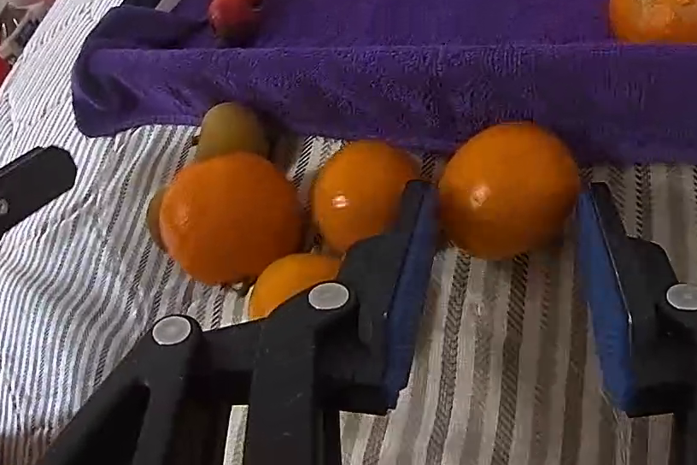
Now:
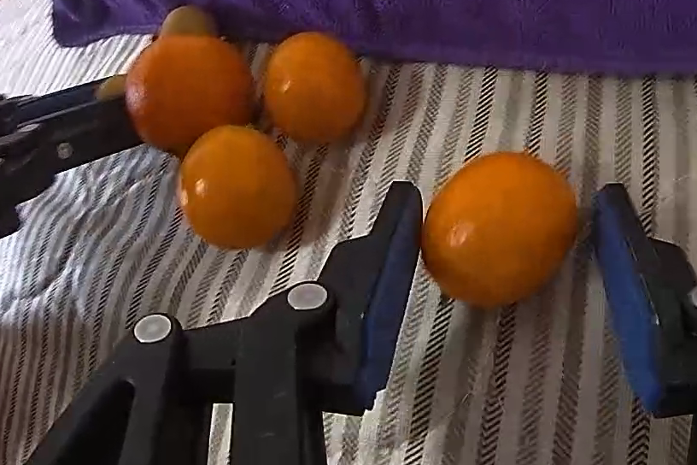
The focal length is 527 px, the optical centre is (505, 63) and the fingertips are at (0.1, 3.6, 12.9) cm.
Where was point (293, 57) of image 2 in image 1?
[354, 171]
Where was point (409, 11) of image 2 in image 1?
[491, 110]
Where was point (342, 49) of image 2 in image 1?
[419, 159]
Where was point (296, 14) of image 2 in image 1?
[357, 114]
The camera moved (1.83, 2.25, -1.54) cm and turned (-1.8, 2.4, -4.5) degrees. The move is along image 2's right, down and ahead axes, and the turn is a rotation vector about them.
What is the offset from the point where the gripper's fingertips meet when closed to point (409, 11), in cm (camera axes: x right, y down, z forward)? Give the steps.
In image 1: (491, 110)
Lens distortion: small
Without the rotation = (491, 110) rotated by (1.8, -2.4, 4.5) degrees = (466, 91)
Shift in y = 91 − 11 = 80 px
Pixels from centre = 91 − 63 = 28 px
Depth = (focal length × move down − pixels from centre × move ahead) ÷ shift = (527 × 2.25 − 28 × (-1.54)) ÷ 80 = (1185.75 − (-43.12)) ÷ 80 = 1228.87 ÷ 80 = 15.4 cm
Right of the camera = (x − centre x) × depth ÷ focal length = (409 − 505) × 15.4 ÷ 527 = -2.8 cm
Down from the camera = (y − centre y) × depth ÷ focal length = (11 − 63) × 15.4 ÷ 527 = -1.5 cm
From the fingertips = (right, down, depth) − fingertips = (-2.8, -1.5, 15.4) − (0.1, 3.6, 12.9) = (-2.9, -5.1, 2.5) cm
Would the fingertips close on that exact spot? no
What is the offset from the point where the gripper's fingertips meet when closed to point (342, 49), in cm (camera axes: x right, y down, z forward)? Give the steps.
In image 1: (419, 159)
Lens distortion: small
Without the rotation = (419, 159) rotated by (1.8, -2.4, 4.5) degrees = (390, 135)
Shift in y = 135 − 49 = 86 px
Pixels from centre = 135 − 63 = 72 px
Depth = (focal length × move down − pixels from centre × move ahead) ÷ shift = (527 × 2.25 − 72 × (-1.54)) ÷ 86 = (1185.75 − (-110.88)) ÷ 86 = 1296.63 ÷ 86 = 15.1 cm
Right of the camera = (x − centre x) × depth ÷ focal length = (342 − 505) × 15.1 ÷ 527 = -4.7 cm
Down from the camera = (y − centre y) × depth ÷ focal length = (49 − 63) × 15.1 ÷ 527 = -0.4 cm
From the fingertips = (right, down, depth) − fingertips = (-4.7, -0.4, 15.1) − (0.1, 3.6, 12.9) = (-4.8, -4.0, 2.2) cm
Would the fingertips close on that exact spot? no
